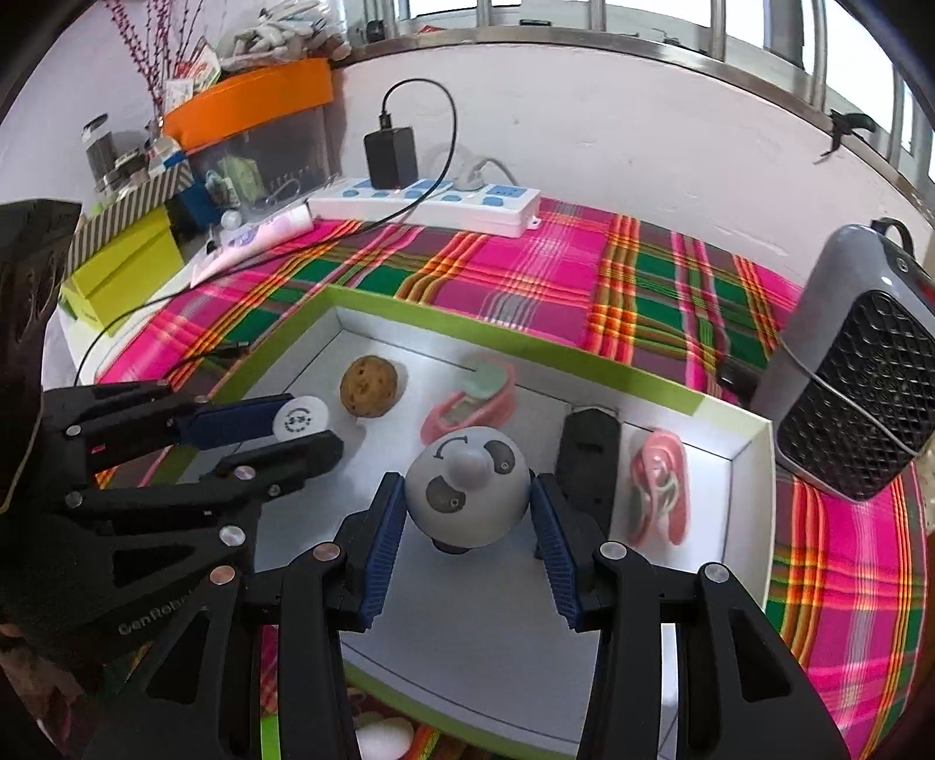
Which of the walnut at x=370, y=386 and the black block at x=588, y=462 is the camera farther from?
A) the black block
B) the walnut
B
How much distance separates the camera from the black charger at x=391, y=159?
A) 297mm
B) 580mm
A
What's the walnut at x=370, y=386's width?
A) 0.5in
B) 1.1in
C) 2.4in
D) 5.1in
B
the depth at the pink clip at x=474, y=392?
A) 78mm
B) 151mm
B
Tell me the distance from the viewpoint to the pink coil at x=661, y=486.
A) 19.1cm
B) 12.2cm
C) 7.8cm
B
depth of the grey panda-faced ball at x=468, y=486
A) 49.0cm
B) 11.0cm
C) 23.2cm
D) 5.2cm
B
